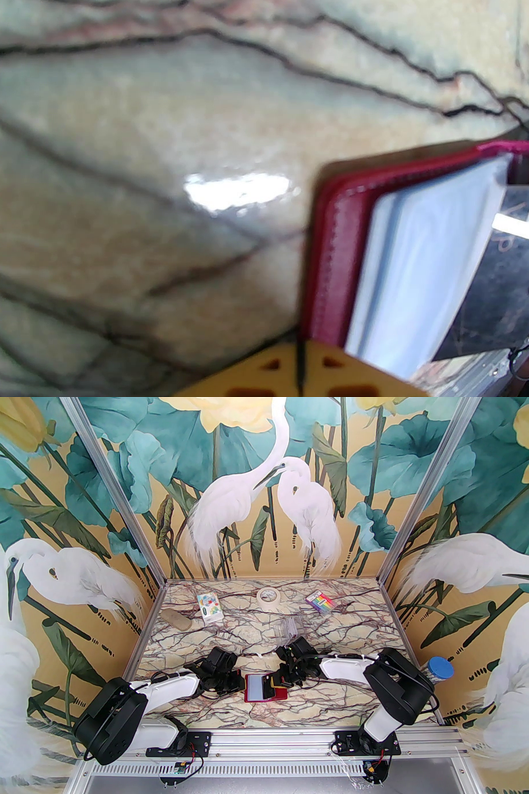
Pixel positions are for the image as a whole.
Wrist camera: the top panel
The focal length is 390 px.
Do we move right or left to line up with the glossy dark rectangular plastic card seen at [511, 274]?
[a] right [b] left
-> a
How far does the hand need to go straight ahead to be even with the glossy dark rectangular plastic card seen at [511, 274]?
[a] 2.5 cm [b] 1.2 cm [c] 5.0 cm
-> a
